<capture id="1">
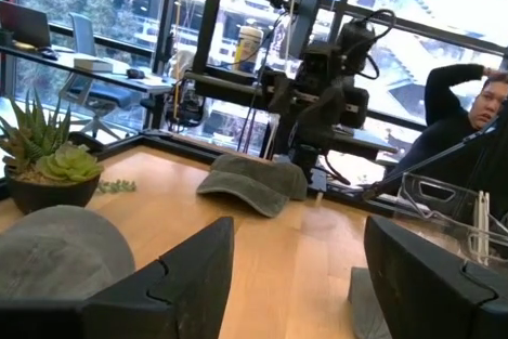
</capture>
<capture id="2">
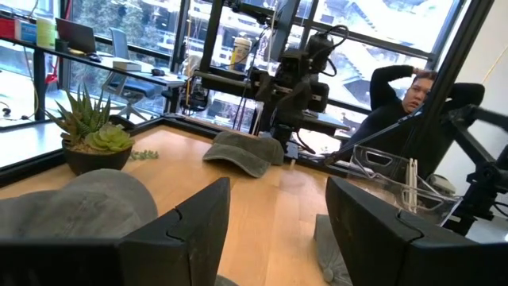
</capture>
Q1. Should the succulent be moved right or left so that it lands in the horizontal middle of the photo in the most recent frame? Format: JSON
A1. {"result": "right"}

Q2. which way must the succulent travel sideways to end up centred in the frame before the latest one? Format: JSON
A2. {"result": "right"}

